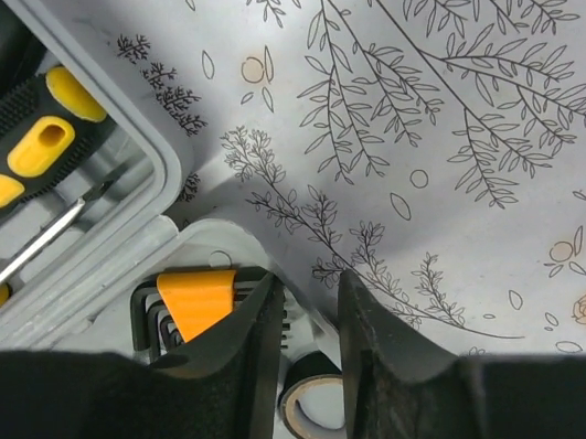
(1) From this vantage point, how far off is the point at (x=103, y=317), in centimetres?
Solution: Around 16.7 centimetres.
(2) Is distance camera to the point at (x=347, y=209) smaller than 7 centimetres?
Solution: No.
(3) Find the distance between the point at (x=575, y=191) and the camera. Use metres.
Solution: Around 0.131 metres.
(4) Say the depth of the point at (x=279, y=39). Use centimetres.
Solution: Around 12.6 centimetres.
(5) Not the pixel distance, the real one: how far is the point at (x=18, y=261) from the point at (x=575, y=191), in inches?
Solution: Around 7.2 inches.
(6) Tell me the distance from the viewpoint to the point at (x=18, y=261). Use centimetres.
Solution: Around 14.9 centimetres.
